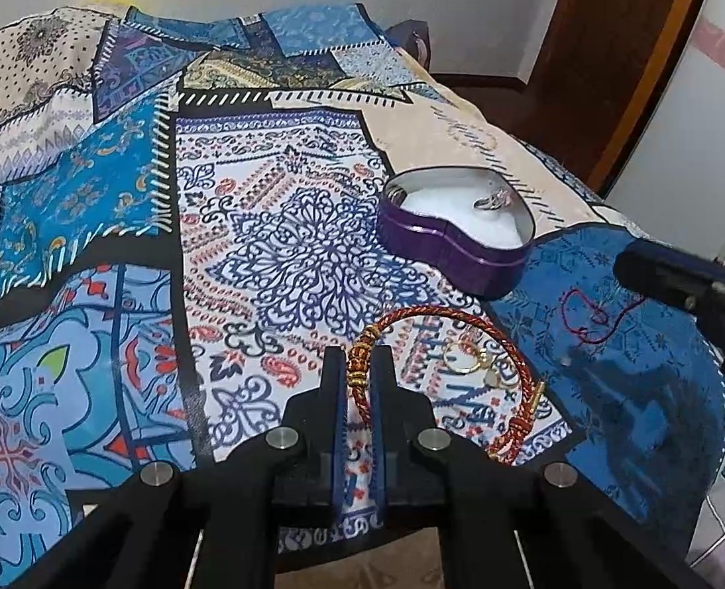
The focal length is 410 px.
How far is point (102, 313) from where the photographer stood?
158 millimetres

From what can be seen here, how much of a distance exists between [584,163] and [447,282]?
1.907m

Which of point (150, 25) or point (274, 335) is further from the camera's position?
point (150, 25)

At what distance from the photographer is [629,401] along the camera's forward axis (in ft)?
0.637

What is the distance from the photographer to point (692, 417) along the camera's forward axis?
0.611ft

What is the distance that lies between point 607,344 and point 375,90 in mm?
330

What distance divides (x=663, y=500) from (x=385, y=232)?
0.766ft

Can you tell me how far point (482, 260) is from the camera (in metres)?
0.221

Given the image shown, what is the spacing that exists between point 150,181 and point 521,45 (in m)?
2.273

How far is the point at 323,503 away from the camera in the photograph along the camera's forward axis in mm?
70

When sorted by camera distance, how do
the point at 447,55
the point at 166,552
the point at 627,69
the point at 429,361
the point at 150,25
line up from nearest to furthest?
the point at 166,552
the point at 429,361
the point at 150,25
the point at 627,69
the point at 447,55

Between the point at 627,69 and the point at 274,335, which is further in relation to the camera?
the point at 627,69

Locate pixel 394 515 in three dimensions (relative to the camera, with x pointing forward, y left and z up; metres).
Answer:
(0.071, -0.006, -0.043)

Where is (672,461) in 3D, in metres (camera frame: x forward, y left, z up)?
(0.168, -0.175, -0.100)

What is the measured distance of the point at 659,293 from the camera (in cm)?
13.1

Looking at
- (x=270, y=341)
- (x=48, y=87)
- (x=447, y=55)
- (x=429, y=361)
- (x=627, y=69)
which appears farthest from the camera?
(x=447, y=55)

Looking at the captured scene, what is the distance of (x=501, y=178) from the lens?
0.902 feet

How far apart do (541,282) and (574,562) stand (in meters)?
0.223

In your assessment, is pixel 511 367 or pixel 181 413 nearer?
pixel 181 413

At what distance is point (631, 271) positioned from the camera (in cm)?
14.3

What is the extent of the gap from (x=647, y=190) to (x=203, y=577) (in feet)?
4.561

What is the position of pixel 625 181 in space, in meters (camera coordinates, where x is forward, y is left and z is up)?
(1.094, -0.862, 0.350)

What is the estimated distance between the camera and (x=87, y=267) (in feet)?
0.582
